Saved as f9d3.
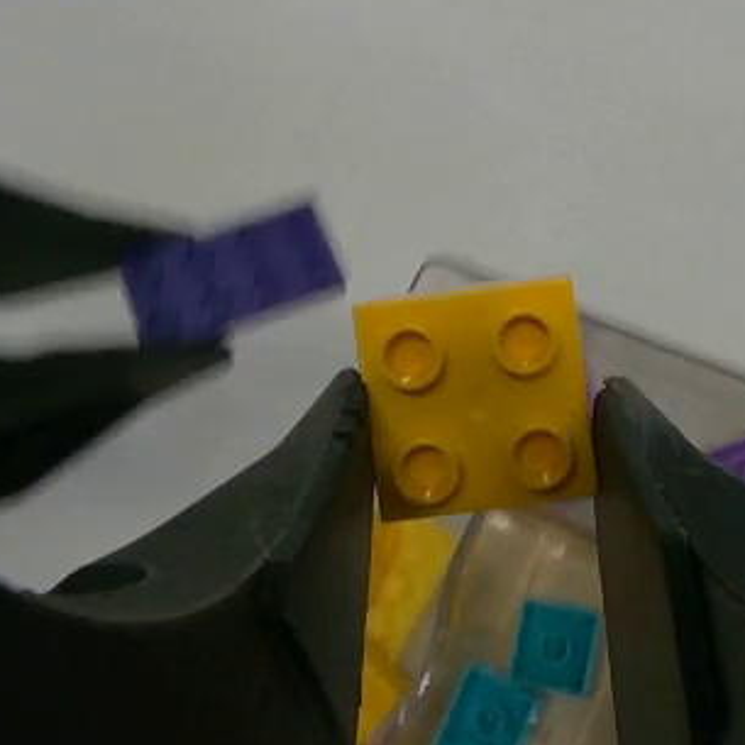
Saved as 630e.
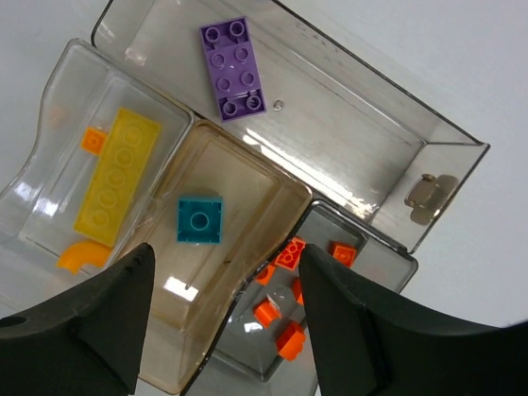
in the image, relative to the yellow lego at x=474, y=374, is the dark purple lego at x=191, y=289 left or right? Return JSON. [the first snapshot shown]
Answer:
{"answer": "left"}
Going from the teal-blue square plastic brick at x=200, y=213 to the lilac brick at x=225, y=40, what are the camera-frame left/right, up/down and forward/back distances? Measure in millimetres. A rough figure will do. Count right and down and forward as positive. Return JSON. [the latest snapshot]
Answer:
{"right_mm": 17, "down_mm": -115, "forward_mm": -12}
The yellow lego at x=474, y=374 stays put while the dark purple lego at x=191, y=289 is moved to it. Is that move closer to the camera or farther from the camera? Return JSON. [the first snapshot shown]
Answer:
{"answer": "closer"}
